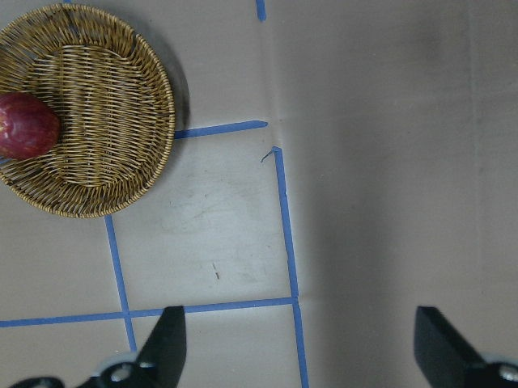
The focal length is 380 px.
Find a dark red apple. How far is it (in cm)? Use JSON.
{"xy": [29, 124], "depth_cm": 42.9}
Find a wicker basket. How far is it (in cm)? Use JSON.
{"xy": [74, 56], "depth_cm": 46.2}
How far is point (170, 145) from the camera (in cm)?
44.4
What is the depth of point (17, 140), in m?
0.425
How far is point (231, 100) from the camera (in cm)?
46.5
